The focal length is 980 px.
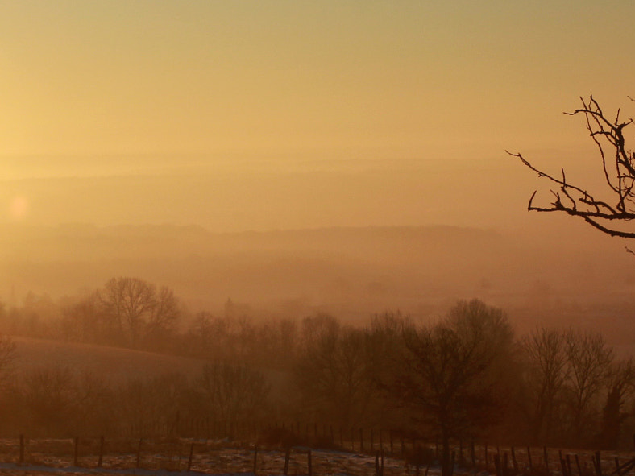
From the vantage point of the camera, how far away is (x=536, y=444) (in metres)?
72.1

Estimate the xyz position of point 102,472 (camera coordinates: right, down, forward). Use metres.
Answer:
(-8.65, 9.47, 38.94)

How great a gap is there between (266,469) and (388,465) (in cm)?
726

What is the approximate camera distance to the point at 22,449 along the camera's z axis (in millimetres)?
43564

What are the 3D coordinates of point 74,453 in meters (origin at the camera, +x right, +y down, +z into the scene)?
(-11.59, 10.30, 46.16)

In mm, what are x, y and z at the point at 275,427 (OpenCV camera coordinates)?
(-2503, 11435, 58504)

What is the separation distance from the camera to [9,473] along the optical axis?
117ft

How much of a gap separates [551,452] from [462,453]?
50.6ft

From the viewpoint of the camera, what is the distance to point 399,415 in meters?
77.6

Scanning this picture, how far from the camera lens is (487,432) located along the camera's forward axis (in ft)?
232

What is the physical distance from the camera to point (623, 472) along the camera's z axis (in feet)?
131

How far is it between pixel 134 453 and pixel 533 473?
66.2ft

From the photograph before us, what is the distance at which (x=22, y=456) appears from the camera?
144 ft

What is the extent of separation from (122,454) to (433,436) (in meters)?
16.1

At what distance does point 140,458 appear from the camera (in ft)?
149

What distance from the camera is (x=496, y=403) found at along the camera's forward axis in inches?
1769
